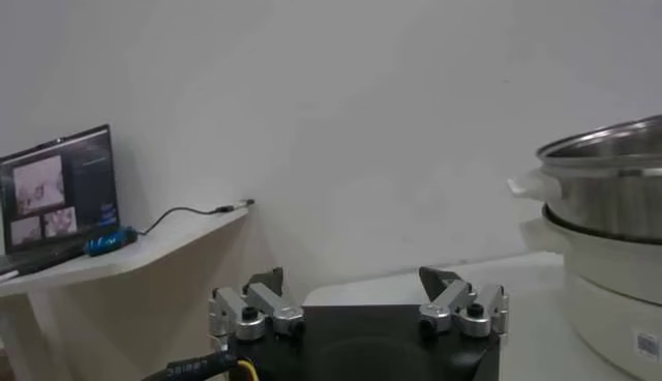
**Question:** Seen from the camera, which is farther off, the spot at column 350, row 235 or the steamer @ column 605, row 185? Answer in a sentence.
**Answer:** Between the spot at column 350, row 235 and the steamer @ column 605, row 185, the greater distance from the camera belongs to the spot at column 350, row 235.

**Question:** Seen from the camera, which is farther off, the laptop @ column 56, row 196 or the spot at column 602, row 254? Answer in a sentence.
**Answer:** Between the laptop @ column 56, row 196 and the spot at column 602, row 254, the greater distance from the camera belongs to the laptop @ column 56, row 196.

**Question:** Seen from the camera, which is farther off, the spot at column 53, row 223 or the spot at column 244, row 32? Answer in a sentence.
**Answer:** Between the spot at column 53, row 223 and the spot at column 244, row 32, the greater distance from the camera belongs to the spot at column 53, row 223.

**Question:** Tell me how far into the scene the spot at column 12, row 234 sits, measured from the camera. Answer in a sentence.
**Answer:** The distance between the lens and the spot at column 12, row 234 is 84.1 cm.

